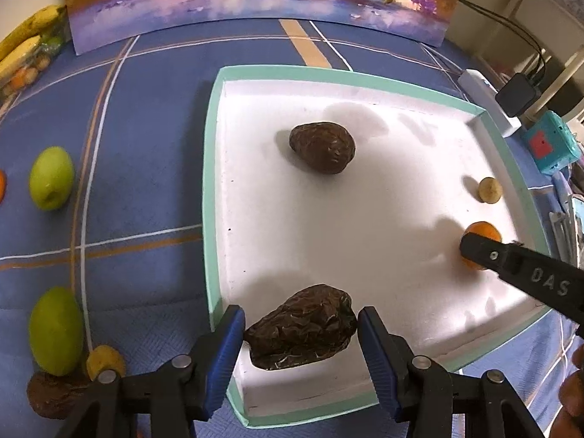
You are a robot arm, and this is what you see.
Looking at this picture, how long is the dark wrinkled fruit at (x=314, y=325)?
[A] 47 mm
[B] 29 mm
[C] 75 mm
[A]
